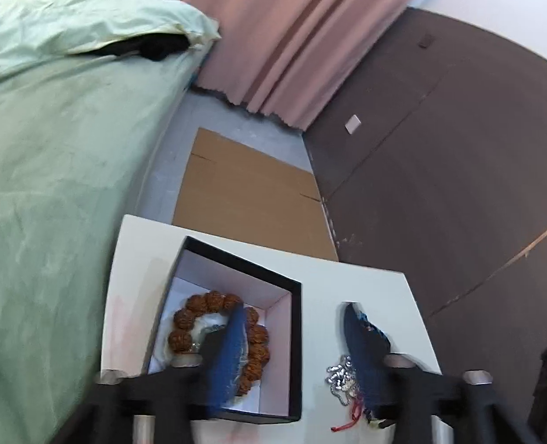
(1) Depth order question: does the surface at column 515, row 178 come after the surface at column 216, row 352 going away from the camera? Yes or no?
Solution: yes
(2) Depth order question: does the surface at column 185, row 276 come after the surface at column 471, row 99 going away from the camera? Yes or no?
Solution: no
(3) Depth order question: does the surface at column 347, row 239 come after the surface at column 110, row 101 going away from the camera? Yes or no?
Solution: yes
